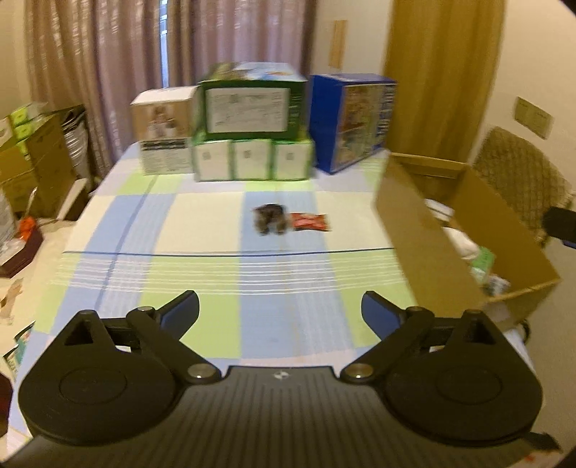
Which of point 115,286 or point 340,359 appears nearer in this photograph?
point 340,359

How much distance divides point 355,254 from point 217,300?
0.238 meters

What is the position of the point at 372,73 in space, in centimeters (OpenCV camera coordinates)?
(26.5, -44.7, 65.4)

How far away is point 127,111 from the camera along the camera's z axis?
130.4 cm

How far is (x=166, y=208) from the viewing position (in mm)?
500

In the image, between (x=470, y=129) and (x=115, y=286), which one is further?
(x=470, y=129)

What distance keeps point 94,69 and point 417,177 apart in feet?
5.421

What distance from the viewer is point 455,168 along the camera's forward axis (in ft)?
1.566

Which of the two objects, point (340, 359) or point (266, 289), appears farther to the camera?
point (266, 289)

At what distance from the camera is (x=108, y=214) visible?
473 millimetres

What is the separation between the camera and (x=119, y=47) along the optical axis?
1033mm

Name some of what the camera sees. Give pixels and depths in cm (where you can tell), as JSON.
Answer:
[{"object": "beige box", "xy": [162, 133], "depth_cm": 51.9}, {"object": "green box", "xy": [248, 104], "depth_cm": 47.8}, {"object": "quilted chair", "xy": [522, 180]}, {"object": "blue box", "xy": [353, 119], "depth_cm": 56.9}, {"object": "open cardboard box", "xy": [432, 230], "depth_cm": 32.7}, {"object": "red snack packet", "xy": [310, 221], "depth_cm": 48.0}]

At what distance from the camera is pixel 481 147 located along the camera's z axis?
0.755 meters

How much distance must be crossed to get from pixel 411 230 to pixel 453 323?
13.55 inches

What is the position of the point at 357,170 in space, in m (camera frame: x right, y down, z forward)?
(0.196, -0.148, 0.659)

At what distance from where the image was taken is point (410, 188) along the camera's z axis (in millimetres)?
387

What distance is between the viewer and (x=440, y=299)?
0.998 ft

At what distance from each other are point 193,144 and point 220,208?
0.490ft
